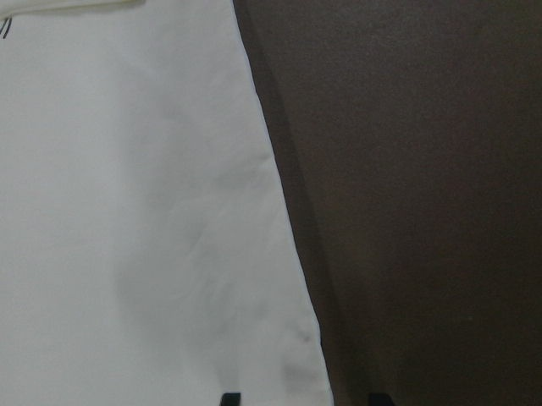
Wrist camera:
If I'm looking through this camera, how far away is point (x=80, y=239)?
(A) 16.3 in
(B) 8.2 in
(B)
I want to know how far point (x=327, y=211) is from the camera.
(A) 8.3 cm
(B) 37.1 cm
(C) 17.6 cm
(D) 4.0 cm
(C)
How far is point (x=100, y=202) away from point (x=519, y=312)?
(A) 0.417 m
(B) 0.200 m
(B)
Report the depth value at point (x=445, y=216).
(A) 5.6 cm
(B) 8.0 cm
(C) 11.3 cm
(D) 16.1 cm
(D)
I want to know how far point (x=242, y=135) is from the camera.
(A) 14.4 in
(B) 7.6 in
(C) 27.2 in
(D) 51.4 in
(B)
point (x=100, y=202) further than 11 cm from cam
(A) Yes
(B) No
(A)
